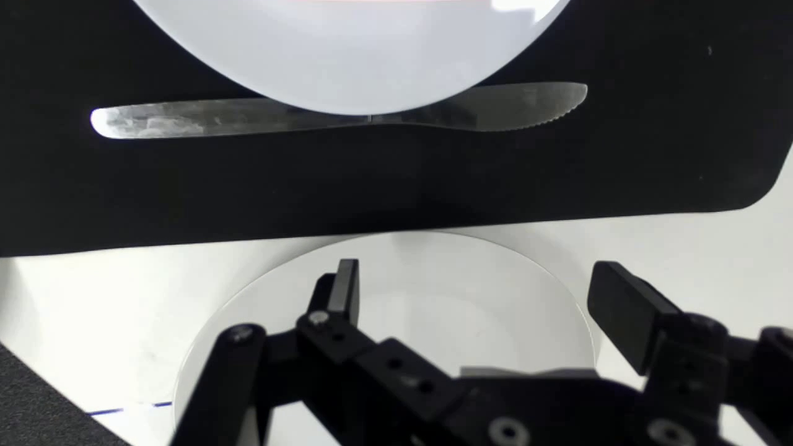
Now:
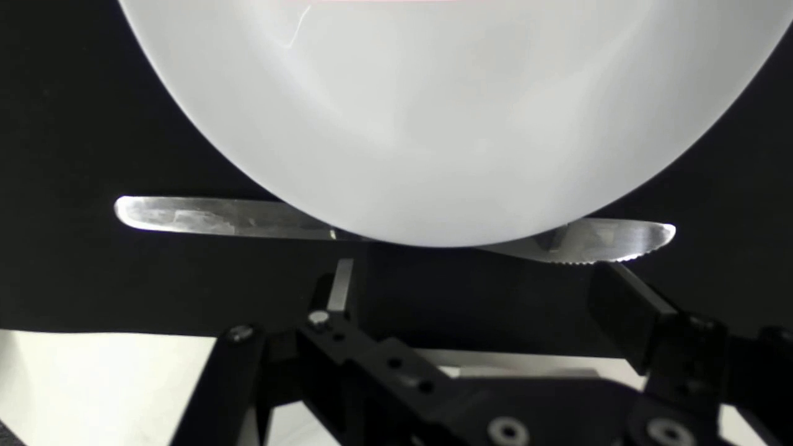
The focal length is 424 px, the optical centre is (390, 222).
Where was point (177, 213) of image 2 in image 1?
[149, 119]
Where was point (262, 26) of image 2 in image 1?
out of view
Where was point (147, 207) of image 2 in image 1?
[121, 117]
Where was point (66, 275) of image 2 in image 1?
[56, 194]
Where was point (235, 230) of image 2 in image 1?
[204, 131]
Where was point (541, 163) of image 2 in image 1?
[458, 27]
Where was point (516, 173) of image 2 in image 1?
[438, 39]
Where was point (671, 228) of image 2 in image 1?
[584, 87]
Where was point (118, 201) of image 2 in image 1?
[92, 114]
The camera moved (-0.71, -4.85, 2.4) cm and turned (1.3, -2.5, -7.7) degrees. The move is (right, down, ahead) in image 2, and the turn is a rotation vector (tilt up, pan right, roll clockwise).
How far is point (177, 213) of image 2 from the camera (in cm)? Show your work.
Match in image 1: (149, 119)
Lens distortion: small
Corrected for the turn = (149, 119) rotated by (-1.3, 2.5, 7.7) degrees = (189, 102)
Disparity in y = 102 - 213 = -111 px
Pixels from centre = 102 - 222 = -120 px
Depth = (focal length * move down - pixels from centre * move ahead) / disparity = (424 * (-4.85) - (-120) * 2.4) / (-111) = (-2056.4 - (-288)) / (-111) = -1768.4 / (-111) = 15.9 cm
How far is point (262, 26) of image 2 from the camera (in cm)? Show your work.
Match in image 1: out of view, so can't triangulate
Depth ~ 13.0 cm
